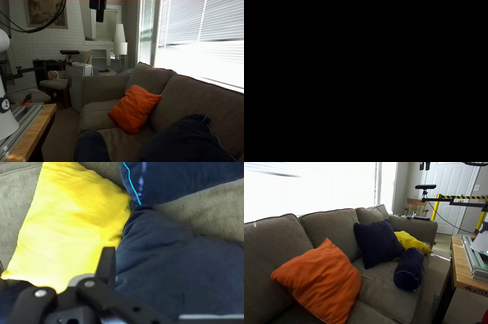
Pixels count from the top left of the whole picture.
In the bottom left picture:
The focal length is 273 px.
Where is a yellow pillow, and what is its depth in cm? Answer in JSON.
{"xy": [74, 224], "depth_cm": 73.5}
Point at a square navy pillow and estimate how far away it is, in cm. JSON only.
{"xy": [185, 264], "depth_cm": 67.8}
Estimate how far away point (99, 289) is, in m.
0.11
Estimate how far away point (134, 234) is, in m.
0.73
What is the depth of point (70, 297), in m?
0.11
